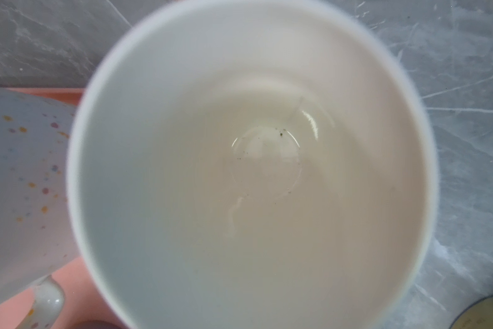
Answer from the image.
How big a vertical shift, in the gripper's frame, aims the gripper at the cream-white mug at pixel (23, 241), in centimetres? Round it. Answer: Up 3 cm.
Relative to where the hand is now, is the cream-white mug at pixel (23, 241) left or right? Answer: Left.
